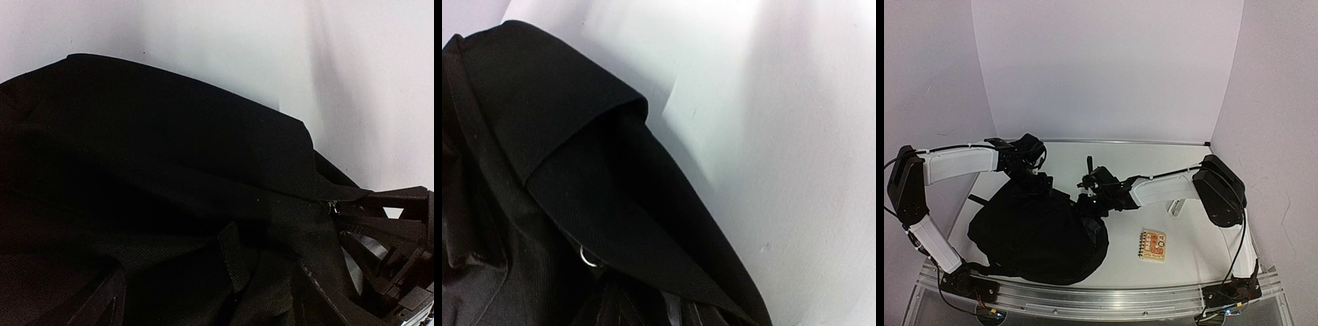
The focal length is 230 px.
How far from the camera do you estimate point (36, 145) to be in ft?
0.33

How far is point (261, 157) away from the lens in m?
0.13

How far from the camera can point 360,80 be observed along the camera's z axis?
202 mm

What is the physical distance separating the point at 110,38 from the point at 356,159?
263mm

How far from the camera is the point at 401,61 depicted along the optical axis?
0.21 m

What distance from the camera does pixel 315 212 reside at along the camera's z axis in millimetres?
133

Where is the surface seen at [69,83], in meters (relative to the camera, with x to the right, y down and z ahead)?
(-0.085, -0.045, 0.115)

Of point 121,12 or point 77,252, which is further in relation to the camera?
point 121,12

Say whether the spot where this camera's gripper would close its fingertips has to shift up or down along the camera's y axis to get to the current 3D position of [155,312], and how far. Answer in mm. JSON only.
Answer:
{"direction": "down", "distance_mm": 26}

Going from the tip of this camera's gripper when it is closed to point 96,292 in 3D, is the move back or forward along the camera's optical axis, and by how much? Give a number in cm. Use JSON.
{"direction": "back", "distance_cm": 2.8}

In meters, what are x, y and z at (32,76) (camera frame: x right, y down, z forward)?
(-0.118, -0.054, 0.114)

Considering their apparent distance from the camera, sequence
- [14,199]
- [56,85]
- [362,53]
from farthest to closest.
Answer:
[362,53] → [56,85] → [14,199]

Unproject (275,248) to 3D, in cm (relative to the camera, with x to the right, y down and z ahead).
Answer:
(3.8, 5.3, 12.7)

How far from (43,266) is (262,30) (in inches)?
9.33

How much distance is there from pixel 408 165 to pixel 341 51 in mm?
173

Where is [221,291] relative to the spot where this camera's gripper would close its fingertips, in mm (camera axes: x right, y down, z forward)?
(5, 16, 12)

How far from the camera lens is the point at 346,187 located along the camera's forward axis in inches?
6.56

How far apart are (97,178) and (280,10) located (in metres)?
0.21

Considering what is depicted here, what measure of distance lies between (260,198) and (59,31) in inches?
8.58

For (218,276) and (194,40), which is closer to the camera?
(218,276)

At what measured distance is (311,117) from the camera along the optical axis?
0.20 meters

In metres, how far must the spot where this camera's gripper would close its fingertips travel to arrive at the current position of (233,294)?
0.03

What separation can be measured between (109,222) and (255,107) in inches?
4.39

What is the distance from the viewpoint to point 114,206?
0.353ft

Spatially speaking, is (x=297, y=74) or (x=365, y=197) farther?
(x=297, y=74)

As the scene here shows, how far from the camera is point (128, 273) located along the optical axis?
0.10 meters

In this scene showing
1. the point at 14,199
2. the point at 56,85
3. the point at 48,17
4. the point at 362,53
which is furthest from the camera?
the point at 362,53
